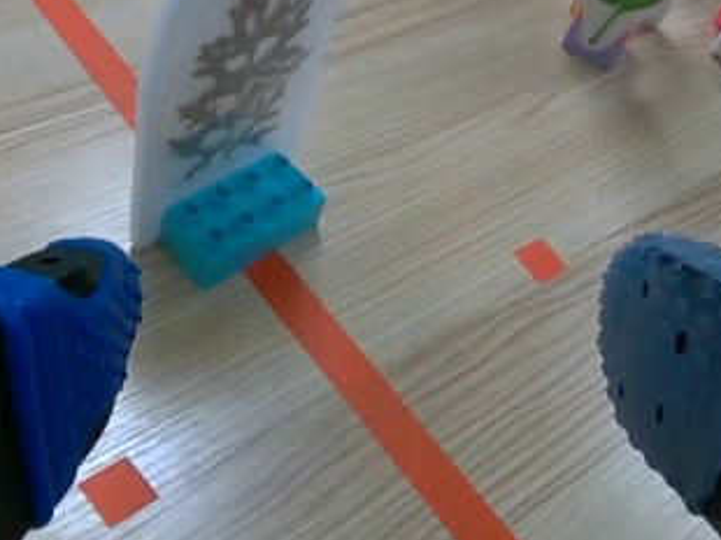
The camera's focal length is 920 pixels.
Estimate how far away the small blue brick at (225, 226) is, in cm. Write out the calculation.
Physical size: about 6.6 cm
Endpoints: (176, 255), (307, 180)
Apparent size = sqrt((307 - 176)^2 + (255 - 180)^2) = 151 px
Distance = focal length * physical size / apparent size = 920 * 6.6 / 151 = 40.2 cm
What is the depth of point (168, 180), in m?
0.36
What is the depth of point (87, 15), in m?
0.48
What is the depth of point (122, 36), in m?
0.47
